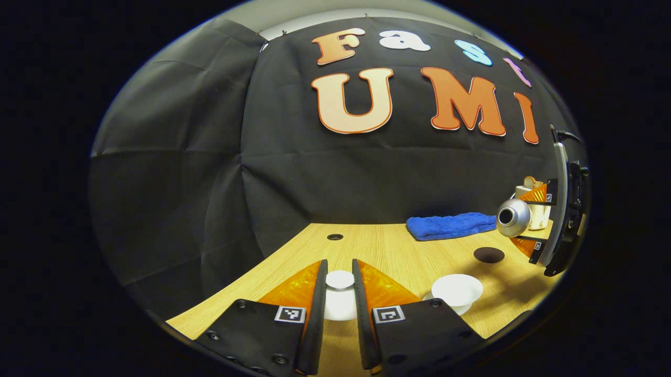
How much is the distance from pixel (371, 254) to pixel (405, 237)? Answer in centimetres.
I'd say 16.3 centimetres.
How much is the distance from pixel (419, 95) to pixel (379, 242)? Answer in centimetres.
I'd say 62.9 centimetres.
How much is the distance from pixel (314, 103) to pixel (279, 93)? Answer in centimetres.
I'd say 18.6 centimetres.
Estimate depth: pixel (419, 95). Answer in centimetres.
Depth: 48.2 centimetres.
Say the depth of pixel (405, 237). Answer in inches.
20.3 inches, roughly.
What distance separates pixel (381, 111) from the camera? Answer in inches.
Close to 21.6 inches.
